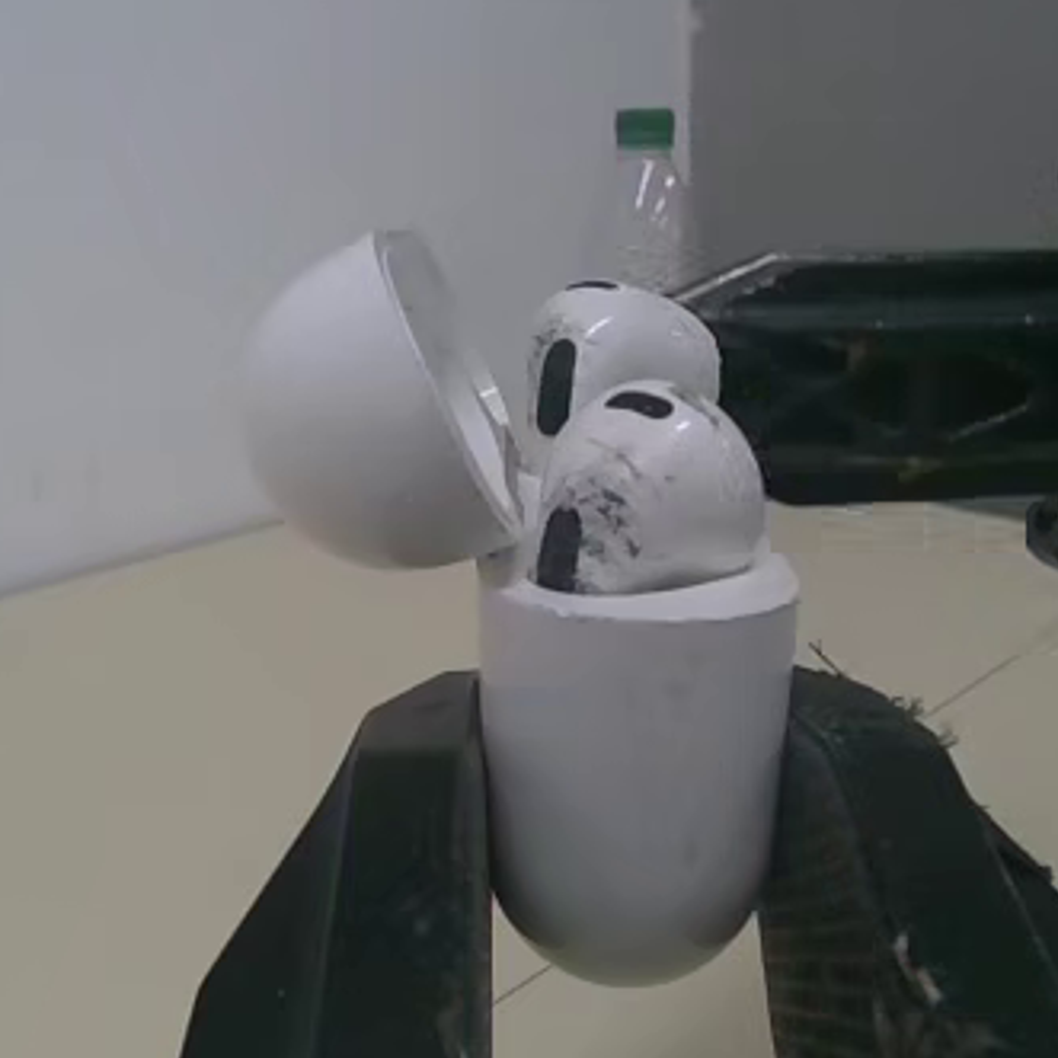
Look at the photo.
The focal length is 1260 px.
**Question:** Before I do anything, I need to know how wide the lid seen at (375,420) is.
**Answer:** Roughly 0.6 inches.

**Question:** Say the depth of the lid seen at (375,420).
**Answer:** I'd estimate 3.0 inches.

